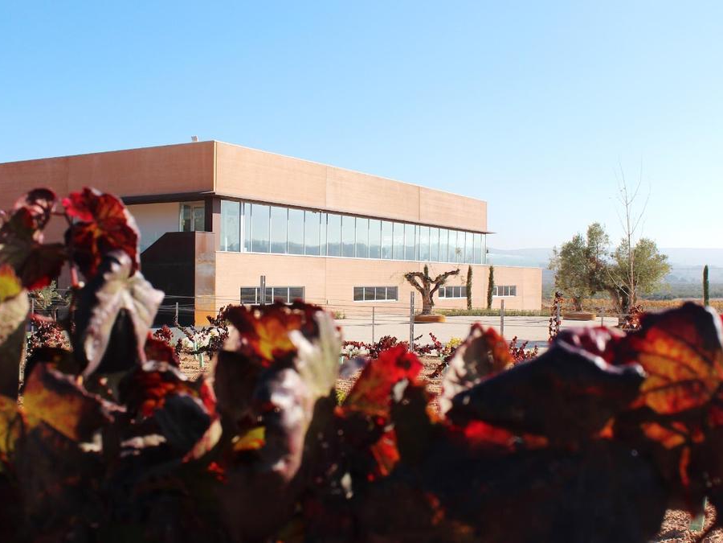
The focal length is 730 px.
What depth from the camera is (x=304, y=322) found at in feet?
2.78

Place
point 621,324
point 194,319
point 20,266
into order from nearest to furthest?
1. point 20,266
2. point 621,324
3. point 194,319

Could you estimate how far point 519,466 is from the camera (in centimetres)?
68

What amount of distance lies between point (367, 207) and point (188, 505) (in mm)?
35388

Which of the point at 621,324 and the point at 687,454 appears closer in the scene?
the point at 687,454

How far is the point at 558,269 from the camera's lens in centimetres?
5003

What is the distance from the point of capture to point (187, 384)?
102 centimetres

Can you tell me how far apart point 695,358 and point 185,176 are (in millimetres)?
28935

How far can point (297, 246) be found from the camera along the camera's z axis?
32.4m

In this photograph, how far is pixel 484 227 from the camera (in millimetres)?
46403

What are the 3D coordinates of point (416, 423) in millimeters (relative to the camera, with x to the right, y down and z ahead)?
(61, 168, 810)

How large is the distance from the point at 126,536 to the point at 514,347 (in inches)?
415

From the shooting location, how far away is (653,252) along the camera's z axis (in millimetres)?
46200

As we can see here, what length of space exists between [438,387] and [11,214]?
8.64 meters

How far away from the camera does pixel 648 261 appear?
149 feet

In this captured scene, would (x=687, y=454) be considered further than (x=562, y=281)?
No

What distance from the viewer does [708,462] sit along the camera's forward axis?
0.70 meters

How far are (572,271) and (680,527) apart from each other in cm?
4642

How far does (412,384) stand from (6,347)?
0.50m

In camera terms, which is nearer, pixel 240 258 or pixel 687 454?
pixel 687 454

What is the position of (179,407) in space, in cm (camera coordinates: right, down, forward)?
(-21, 16, 84)

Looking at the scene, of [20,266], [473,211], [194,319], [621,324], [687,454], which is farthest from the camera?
[473,211]

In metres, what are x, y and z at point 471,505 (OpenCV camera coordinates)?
(0.10, 0.21, 0.66)
